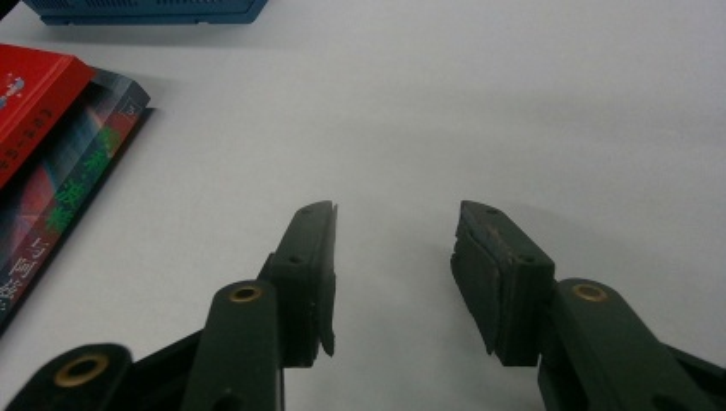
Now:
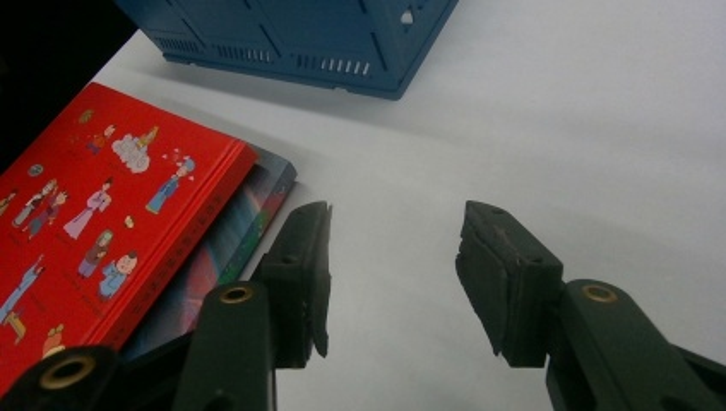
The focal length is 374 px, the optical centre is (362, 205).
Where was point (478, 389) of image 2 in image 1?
hidden
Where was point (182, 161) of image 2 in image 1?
[13, 83]
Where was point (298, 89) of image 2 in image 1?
[165, 30]
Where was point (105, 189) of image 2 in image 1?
out of view
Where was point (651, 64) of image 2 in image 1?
out of view
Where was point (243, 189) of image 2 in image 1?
[85, 107]
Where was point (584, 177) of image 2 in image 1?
[399, 56]
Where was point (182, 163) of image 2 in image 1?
[12, 84]
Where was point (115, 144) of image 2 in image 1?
out of view
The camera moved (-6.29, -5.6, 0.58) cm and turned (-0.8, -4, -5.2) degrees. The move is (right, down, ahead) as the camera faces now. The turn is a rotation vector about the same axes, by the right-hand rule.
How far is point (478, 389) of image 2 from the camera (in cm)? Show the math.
Same point in image 1: hidden, so can't triangulate
Depth ~ 13.9 cm
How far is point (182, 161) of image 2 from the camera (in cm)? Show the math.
Same point in image 1: (13, 83)
Lens distortion: small
Without the rotation = (13, 83) rotated by (0.8, 4, 5.2) degrees = (69, 56)
Disparity in x = 69 - 182 = -113 px
Pixels from centre = 69 - 362 = -293 px
Depth = (focal length * move right - pixels from centre * move ahead) / disparity = (374 * (-6.29) - (-293) * 0.58) / (-113) = (-2352.46 - (-169.94)) / (-113) = -2182.52 / (-113) = 19.3 cm
